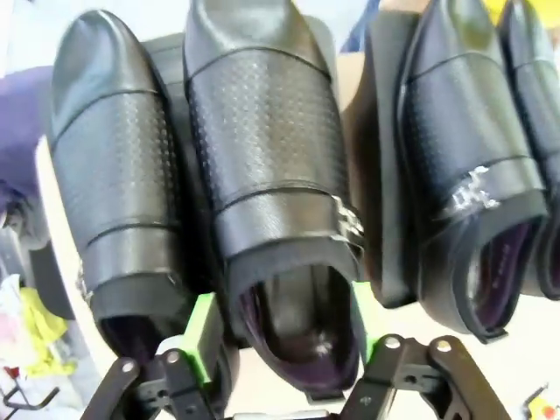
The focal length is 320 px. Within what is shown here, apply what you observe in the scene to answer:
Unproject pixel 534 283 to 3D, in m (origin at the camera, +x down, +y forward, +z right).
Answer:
(0.057, 0.203, 0.211)

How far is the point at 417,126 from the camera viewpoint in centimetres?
19.4

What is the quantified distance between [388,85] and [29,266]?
5.116 ft

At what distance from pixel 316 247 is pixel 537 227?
6.19 inches

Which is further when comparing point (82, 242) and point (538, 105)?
point (538, 105)

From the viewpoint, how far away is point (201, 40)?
14.5 centimetres

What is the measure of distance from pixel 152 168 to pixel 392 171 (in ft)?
0.553

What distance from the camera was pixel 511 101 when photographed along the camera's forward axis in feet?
0.542

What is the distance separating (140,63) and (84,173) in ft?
0.227

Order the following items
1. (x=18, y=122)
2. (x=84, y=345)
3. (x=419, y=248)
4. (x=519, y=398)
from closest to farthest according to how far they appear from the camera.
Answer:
1. (x=419, y=248)
2. (x=519, y=398)
3. (x=18, y=122)
4. (x=84, y=345)

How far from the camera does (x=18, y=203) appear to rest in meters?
0.653

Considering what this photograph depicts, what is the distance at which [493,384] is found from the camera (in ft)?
1.241

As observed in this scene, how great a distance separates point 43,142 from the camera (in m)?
0.280

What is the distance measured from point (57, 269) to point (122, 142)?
0.866 meters

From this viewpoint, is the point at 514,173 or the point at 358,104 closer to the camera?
the point at 514,173

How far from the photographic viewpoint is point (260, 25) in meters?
0.144

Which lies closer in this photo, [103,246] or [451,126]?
[103,246]

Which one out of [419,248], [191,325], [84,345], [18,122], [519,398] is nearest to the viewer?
[191,325]

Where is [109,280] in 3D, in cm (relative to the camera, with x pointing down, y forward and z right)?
(2.9, 12.6, -7.8)

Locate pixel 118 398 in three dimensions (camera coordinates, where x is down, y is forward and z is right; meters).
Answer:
(0.059, 0.081, -0.053)

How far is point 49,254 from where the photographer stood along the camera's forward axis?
0.750m

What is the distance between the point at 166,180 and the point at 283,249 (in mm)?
70

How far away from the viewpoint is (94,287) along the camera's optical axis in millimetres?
131
